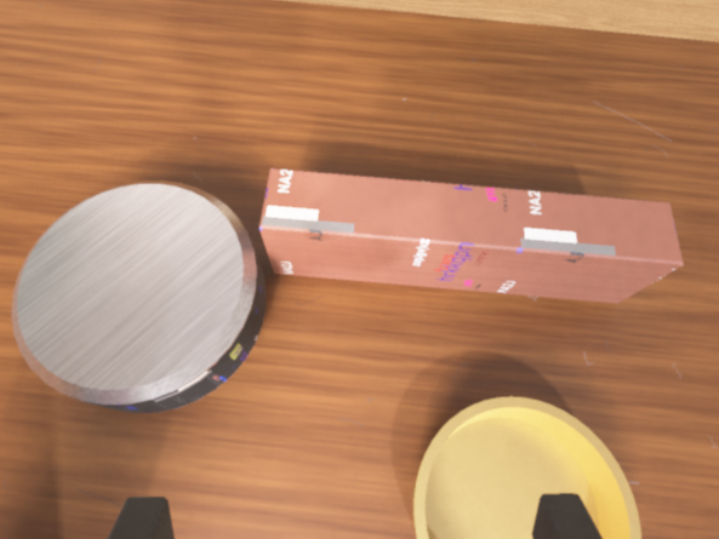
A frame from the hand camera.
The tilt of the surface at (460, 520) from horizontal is 0 degrees.
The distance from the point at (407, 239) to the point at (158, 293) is 3.5 inches.
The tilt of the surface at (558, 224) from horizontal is 0 degrees.
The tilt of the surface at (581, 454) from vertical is 8 degrees.
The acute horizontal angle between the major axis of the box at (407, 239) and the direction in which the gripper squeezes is 5 degrees.
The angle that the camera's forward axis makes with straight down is 22 degrees.
